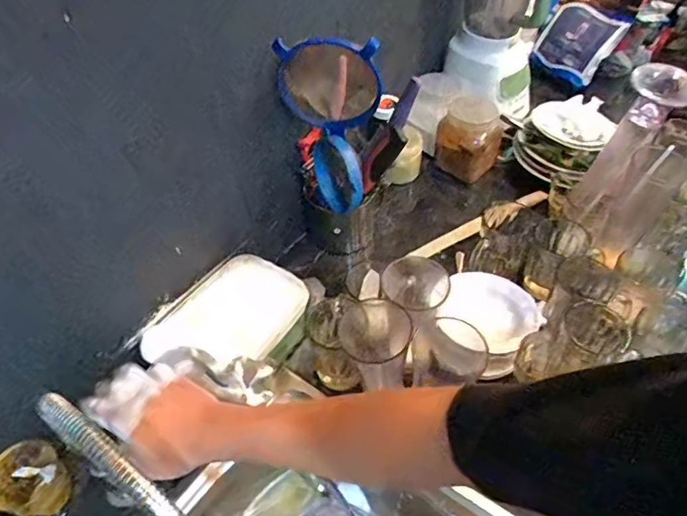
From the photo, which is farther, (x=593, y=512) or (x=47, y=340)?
(x=47, y=340)

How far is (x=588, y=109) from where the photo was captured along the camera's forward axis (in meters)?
0.992

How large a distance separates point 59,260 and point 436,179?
63.7cm

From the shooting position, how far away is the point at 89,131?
26.28 inches

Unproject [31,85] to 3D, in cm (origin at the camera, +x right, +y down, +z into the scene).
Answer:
(-36.4, -20.1, 62.7)

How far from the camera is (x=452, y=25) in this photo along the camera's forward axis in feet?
3.151

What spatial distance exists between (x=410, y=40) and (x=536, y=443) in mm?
869

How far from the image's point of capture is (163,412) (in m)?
0.500

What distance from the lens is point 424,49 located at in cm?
100.9

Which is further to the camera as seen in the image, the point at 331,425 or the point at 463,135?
the point at 463,135

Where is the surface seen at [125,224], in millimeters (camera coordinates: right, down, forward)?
(-293, -45, 719)

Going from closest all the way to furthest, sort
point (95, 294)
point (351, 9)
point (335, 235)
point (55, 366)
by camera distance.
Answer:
point (55, 366), point (95, 294), point (335, 235), point (351, 9)

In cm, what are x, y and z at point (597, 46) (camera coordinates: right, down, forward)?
(56.1, -46.6, 111.6)

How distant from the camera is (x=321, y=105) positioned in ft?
2.378

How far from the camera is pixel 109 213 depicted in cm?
70.8

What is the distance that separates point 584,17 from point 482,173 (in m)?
0.473

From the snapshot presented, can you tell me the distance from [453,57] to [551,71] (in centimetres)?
32.9

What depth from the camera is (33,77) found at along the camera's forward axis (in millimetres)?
627

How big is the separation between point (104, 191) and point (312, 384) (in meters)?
0.378

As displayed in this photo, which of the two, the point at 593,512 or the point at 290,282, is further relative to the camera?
the point at 290,282

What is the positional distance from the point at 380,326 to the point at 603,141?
23.22 inches

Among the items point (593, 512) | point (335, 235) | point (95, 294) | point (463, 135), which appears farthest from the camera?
point (463, 135)

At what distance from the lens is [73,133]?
66.0 centimetres
